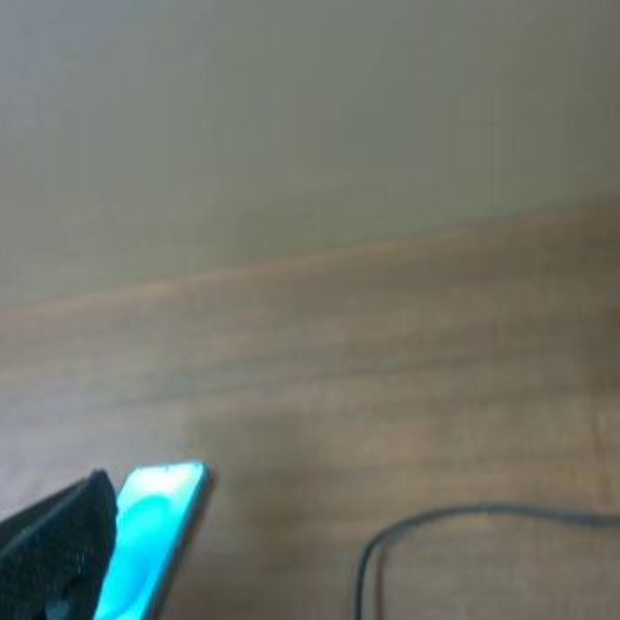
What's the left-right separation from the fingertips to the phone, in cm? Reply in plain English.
About 17.2 cm to the left.
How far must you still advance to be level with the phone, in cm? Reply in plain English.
Roughly 25.5 cm ahead of the tips.
